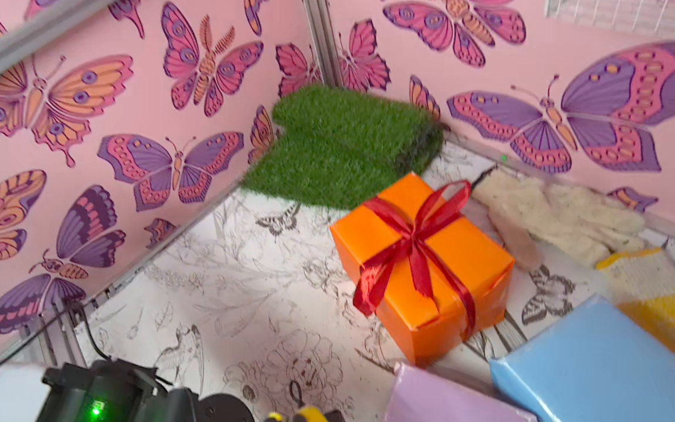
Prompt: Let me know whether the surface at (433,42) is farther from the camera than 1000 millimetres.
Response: nope

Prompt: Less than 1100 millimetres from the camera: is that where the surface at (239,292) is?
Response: yep

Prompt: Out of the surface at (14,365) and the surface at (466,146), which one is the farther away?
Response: the surface at (466,146)

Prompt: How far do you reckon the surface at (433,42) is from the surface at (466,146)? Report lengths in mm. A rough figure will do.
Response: around 179 millimetres

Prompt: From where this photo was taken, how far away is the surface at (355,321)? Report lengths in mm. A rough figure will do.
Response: around 573 millimetres

